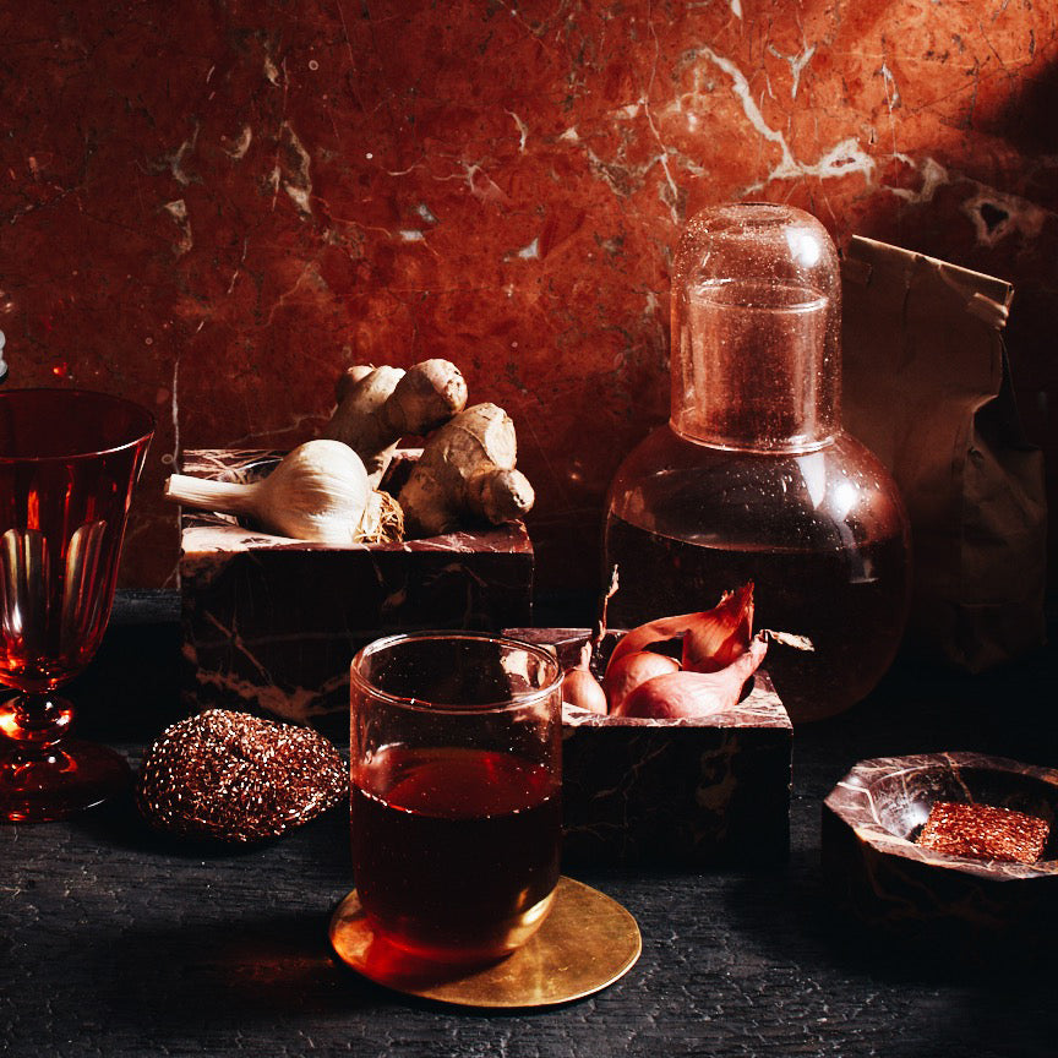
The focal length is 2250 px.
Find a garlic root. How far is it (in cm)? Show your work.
Pixel: (293, 494)
Opposite edges: (165, 494), (371, 491)
Apparent span = sqrt((371 - 165)**2 + (494 - 491)**2) = 206 px
True span ~ 8.0 cm
Depth = focal length * true span / apparent span = 2250 * 8.0 / 206 = 87.4 cm
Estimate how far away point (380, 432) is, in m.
0.93
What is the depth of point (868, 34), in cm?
95.8
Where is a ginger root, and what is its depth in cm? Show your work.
Pixel: (393, 408)
Opposite edges: (323, 436), (462, 375)
Apparent span = sqrt((462 - 323)**2 + (436 - 375)**2) = 152 px
True span ~ 6.2 cm
Depth = focal length * true span / apparent span = 2250 * 6.2 / 152 = 91.8 cm
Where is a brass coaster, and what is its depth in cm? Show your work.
Pixel: (518, 979)
Opposite edges: (347, 964), (641, 949)
Apparent span = sqrt((641 - 347)**2 + (964 - 949)**2) = 294 px
True span ~ 9.6 cm
Depth = focal length * true span / apparent span = 2250 * 9.6 / 294 = 73.5 cm
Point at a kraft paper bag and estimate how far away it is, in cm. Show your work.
Pixel: (948, 447)
Opposite edges: (896, 249), (1003, 660)
Apparent span = sqrt((1003 - 896)**2 + (660 - 249)**2) = 425 px
True span ~ 17.5 cm
Depth = focal length * true span / apparent span = 2250 * 17.5 / 425 = 92.6 cm
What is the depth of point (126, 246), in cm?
97.4
